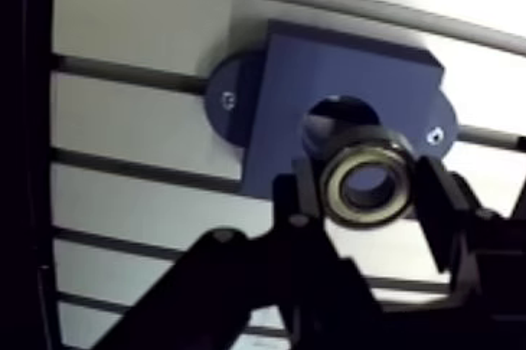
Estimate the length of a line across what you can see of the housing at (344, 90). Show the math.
Actual size ≈ 10.5 cm
Endpoints: (209, 123), (443, 67)
Size in the image = √((443 - 209)² + (123 - 67)²) = 241 px
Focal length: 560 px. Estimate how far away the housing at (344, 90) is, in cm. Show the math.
Distance from the camera = focal length · actual size / size in the image = 560 · 10.5 / 241 = 24.4 cm
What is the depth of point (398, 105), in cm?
22.9
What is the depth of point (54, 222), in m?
0.28
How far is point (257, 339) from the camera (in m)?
0.32
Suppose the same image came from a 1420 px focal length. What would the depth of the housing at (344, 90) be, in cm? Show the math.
Distance from the camera = focal length · actual size / size in the image = 1420 · 10.5 / 241 = 61.9 cm
